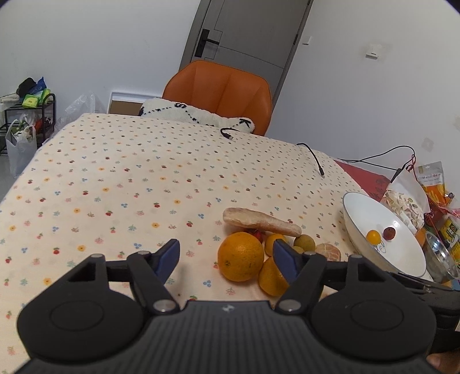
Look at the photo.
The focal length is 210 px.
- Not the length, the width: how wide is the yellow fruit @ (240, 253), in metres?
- 0.040 metres
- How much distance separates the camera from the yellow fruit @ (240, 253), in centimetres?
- 16.9 centimetres
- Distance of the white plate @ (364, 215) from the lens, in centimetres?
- 34.9 centimetres
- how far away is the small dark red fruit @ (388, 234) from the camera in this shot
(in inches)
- 12.2 inches
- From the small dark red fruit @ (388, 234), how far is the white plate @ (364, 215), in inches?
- 2.5 inches
